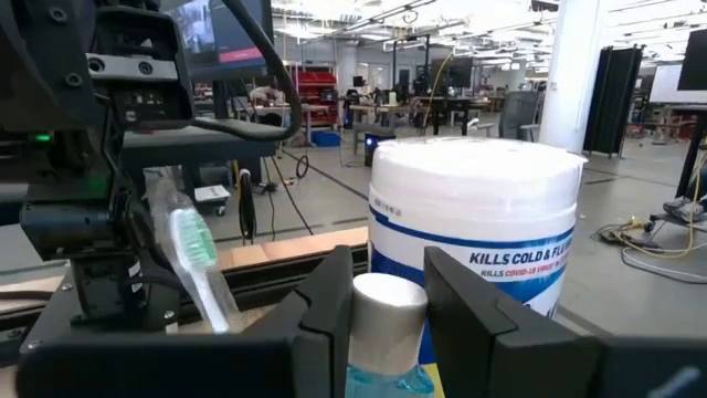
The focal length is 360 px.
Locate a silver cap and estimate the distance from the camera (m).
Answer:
(387,322), 0.093 m

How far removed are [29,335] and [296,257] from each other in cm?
29.2

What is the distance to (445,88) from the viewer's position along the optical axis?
15.621 ft

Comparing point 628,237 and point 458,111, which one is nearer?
point 628,237

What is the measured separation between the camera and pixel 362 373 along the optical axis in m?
0.095

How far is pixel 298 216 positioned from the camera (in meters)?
3.188

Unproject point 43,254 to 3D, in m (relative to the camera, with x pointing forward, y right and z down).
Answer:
(0.316, -0.275, 0.049)

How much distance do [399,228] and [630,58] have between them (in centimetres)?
667.0

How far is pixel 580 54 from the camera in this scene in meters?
5.133

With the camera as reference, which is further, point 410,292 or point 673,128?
point 673,128

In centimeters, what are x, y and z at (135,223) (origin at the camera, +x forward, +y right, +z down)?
(33.7, -20.5, 2.2)

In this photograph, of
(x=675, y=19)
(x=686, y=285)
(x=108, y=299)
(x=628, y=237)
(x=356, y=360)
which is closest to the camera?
(x=356, y=360)

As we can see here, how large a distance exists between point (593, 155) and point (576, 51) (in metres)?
1.636

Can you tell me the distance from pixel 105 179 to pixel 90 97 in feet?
0.648

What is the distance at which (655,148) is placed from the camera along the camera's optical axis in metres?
5.412

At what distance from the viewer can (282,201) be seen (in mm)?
3579

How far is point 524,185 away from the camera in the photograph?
0.154 m

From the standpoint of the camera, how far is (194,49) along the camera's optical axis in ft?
2.650

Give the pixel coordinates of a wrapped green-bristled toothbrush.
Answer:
(197, 257)
